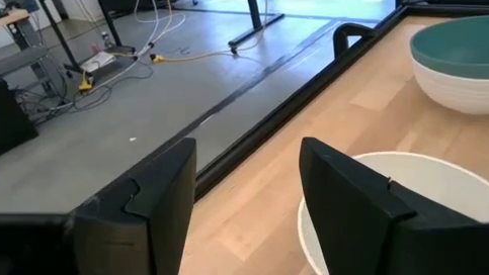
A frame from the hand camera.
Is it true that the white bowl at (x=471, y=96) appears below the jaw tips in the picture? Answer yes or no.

No

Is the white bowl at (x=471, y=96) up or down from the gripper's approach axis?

down

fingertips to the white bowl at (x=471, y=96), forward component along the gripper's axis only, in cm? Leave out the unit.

25.9

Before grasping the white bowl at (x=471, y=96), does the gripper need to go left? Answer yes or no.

No

